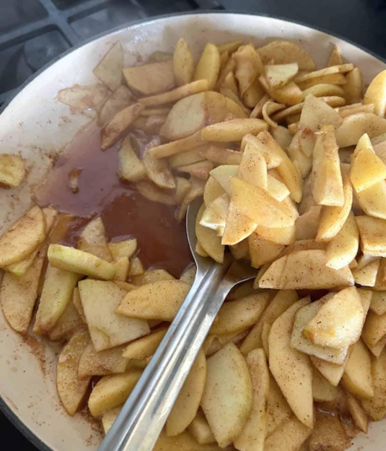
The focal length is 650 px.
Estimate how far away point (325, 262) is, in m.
0.358
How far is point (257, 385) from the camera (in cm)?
35.2
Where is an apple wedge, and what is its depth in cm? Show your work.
Position in the image: (291, 365)
Endpoints: (281, 314), (307, 427)
Span in pixels = √((307 - 281)² + (427 - 314)²) = 116 px
Actual span ≈ 6.3 cm
Depth = focal length × actual span / span in pixels = 650 × 6.3 / 116 = 35.3 cm
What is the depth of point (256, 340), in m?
0.374
